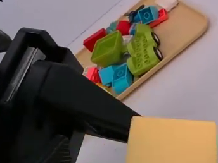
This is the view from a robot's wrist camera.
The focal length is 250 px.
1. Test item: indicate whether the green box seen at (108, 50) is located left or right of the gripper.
left
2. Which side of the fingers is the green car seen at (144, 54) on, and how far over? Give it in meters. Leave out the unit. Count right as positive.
-0.005
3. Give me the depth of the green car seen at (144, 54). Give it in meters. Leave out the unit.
0.449
